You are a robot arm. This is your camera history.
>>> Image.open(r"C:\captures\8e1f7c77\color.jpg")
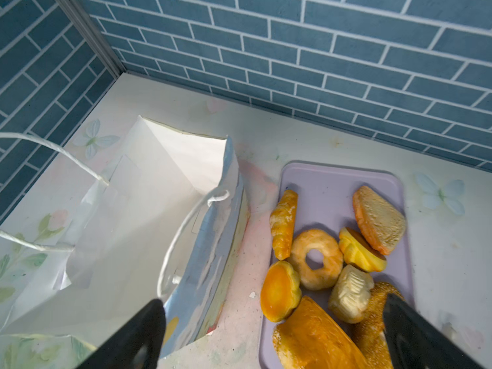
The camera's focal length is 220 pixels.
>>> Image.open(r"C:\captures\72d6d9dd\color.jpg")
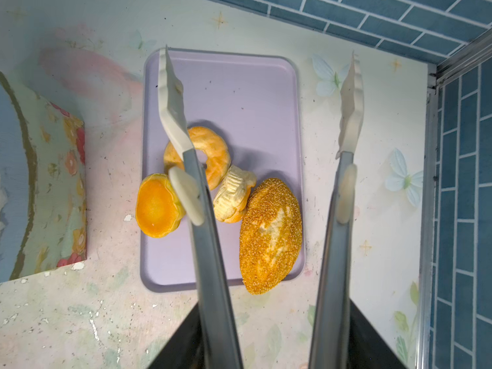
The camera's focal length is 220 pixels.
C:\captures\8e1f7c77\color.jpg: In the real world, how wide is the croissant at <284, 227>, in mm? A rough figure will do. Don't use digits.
forty-six millimetres
